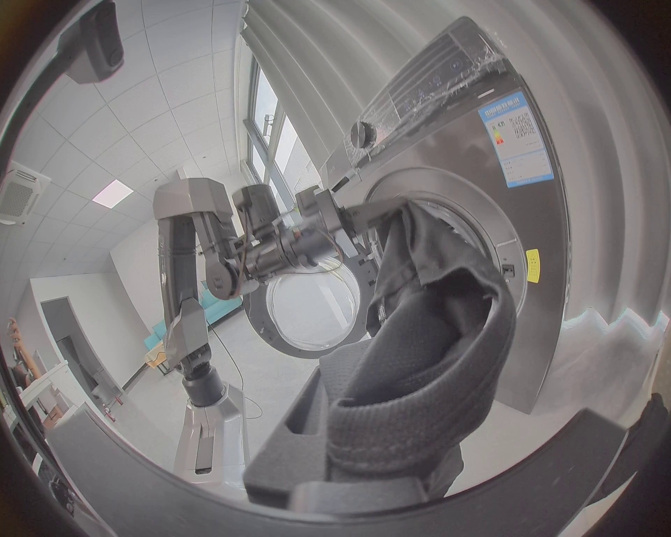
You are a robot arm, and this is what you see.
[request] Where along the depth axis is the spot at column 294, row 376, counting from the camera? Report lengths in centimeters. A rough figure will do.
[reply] Close to 97 centimeters.
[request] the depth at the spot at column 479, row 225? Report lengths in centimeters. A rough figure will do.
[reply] About 25 centimeters.
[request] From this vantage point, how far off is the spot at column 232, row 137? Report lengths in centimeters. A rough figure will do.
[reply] The camera is 249 centimeters from the spot at column 232, row 137.
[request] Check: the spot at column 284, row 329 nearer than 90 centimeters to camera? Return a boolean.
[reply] True
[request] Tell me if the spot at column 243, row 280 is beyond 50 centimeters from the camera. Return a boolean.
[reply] False
